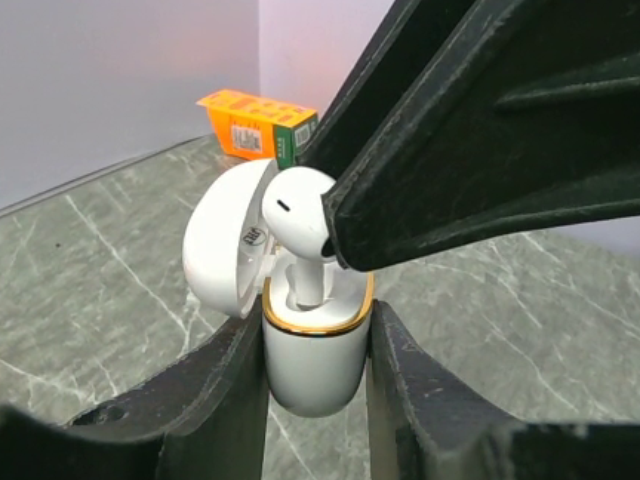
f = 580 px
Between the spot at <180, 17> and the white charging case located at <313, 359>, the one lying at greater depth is the spot at <180, 17>.
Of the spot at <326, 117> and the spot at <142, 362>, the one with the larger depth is the spot at <142, 362>.
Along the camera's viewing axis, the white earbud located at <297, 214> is 0.10 metres out.
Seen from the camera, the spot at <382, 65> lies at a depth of 0.11 metres.
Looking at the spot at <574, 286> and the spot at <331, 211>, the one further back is the spot at <574, 286>.
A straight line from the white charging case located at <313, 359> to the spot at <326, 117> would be 0.05 metres long.
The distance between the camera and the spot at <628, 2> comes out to 0.09 metres.
